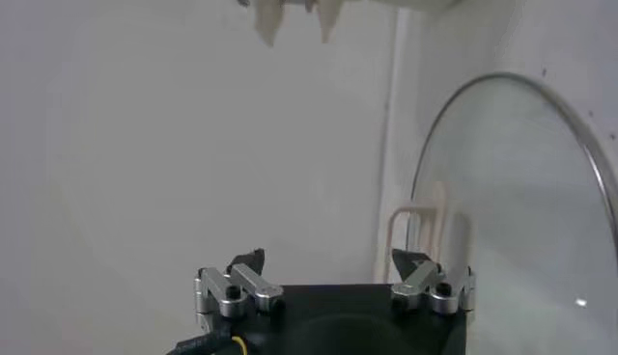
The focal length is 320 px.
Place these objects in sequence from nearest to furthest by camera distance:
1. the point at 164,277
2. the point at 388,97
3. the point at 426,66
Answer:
the point at 426,66, the point at 388,97, the point at 164,277

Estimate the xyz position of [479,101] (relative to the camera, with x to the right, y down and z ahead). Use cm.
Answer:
(13.5, -6.3, 25.3)

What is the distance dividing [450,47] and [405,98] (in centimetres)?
15.8

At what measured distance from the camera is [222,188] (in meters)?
0.623

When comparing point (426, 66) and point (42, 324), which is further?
point (42, 324)

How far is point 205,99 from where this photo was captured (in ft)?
1.974

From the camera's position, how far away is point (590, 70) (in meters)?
0.159

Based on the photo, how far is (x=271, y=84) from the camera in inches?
23.48

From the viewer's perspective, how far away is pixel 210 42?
58.8 centimetres

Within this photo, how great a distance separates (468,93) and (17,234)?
852 mm

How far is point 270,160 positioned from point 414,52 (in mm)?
314

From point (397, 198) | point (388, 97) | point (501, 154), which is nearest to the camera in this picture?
point (501, 154)

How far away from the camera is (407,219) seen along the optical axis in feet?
1.418

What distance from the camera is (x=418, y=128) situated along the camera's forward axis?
410mm

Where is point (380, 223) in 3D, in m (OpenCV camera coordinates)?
(0.128, 0.079, 0.588)

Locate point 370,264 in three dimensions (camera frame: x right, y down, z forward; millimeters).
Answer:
(115, 166, 627)

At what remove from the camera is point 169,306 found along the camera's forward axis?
0.658m

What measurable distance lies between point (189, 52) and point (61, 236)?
18.10 inches

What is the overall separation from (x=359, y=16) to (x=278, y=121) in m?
0.241

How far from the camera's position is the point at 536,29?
19.8 cm

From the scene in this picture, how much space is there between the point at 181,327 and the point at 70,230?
302 millimetres

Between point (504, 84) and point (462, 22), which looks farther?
point (462, 22)
